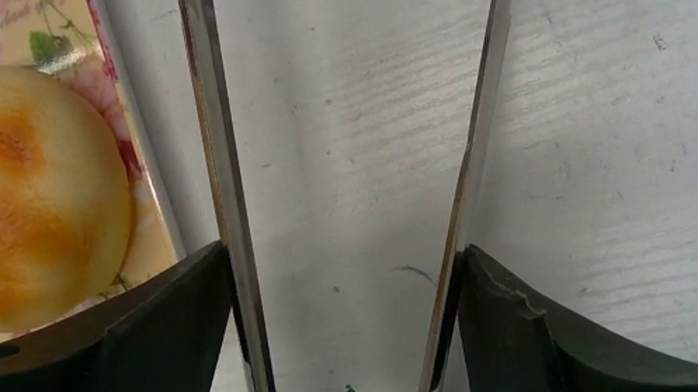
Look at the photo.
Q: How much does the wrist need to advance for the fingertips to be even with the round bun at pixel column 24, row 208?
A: 0.8 centimeters.
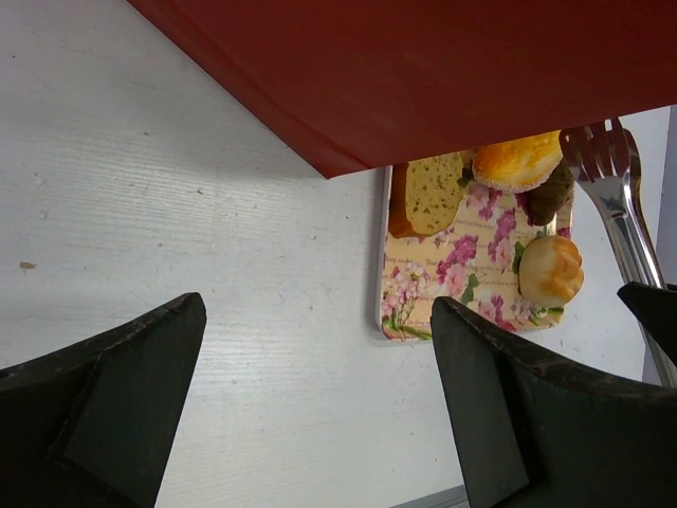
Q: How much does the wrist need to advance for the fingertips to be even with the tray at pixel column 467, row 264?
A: 18.2 centimeters.
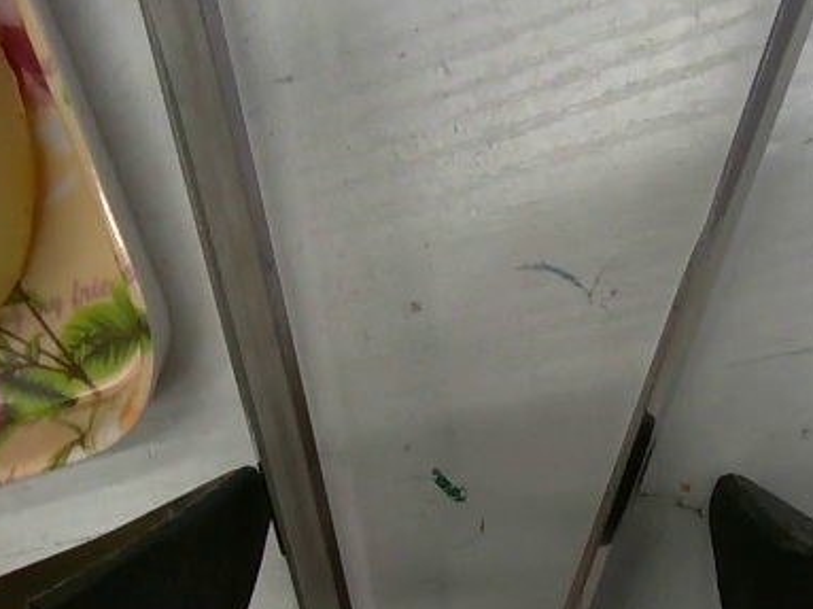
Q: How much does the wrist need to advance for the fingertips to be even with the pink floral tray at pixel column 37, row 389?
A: 2.4 centimeters.
